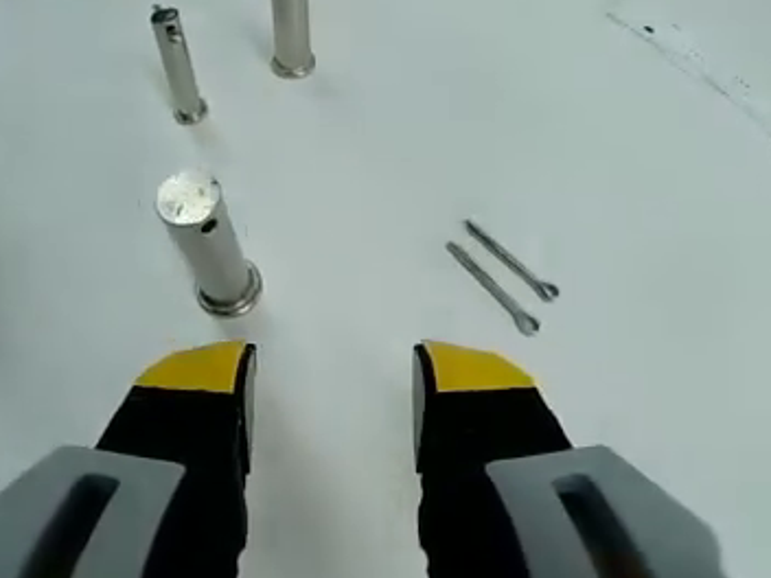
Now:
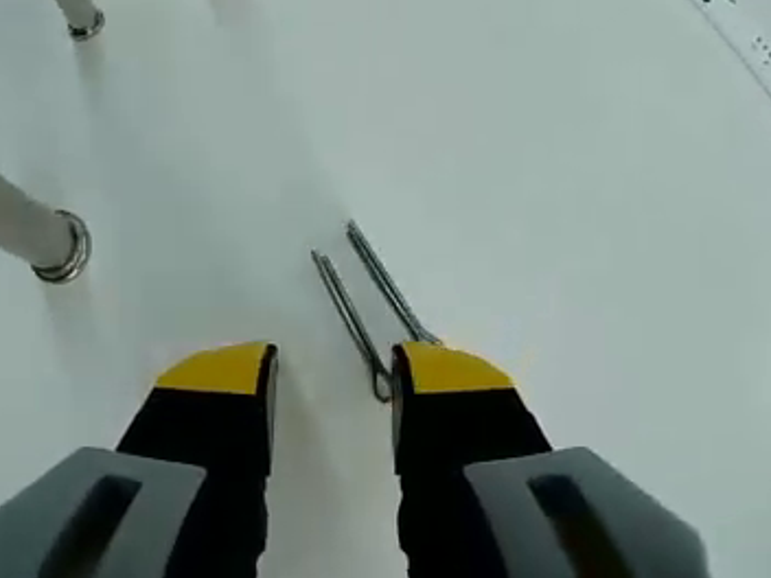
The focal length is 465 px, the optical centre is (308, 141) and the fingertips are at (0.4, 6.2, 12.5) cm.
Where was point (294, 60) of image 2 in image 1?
[380, 122]
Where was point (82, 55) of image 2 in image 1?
[195, 136]
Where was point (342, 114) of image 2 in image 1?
[431, 154]
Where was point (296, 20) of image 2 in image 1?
[371, 95]
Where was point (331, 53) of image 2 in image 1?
[405, 115]
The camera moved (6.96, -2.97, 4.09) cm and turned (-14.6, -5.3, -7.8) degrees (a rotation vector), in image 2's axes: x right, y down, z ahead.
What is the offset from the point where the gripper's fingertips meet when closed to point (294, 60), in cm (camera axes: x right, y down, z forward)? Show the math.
Same point in image 1: (380, 122)
Lens distortion: small
With the camera's turn undone = (380, 122) rotated by (14.6, 5.3, 7.8) degrees = (439, 12)
Shift in x = 439 - 294 = 145 px
Pixels from centre = 439 - 308 = 131 px
Depth = (focal length * move right - pixels from centre * move ahead) / shift = (465 * 6.96 - 131 * 4.09) / 145 = (3236.4 - 535.79) / 145 = 2700.61 / 145 = 18.6 cm
Right of the camera = (x - centre x) * depth / focal length = (294 - 308) * 18.6 / 465 = -0.6 cm
Down from the camera = (y - centre y) * depth / focal length = (60 - 141) * 18.6 / 465 = -3.2 cm
Offset = (right, down, depth) - fingertips = (-0.6, -3.2, 18.6) - (0.4, 6.2, 12.5) = (-1.0, -9.4, 6.1) cm
Between the fingers? no
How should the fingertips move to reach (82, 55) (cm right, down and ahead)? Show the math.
Same point in image 1: (195, 136)
Lens distortion: too large to triangulate
Depth by eye ~ 18.8 cm
Right of the camera ~ -10.2 cm
Down from the camera ~ -3.9 cm
Offset = (right, down, depth) - fingertips = (-10.2, -3.9, 18.8) - (0.4, 6.2, 12.5) = (-10.6, -10.1, 6.3) cm
Between the fingers? no
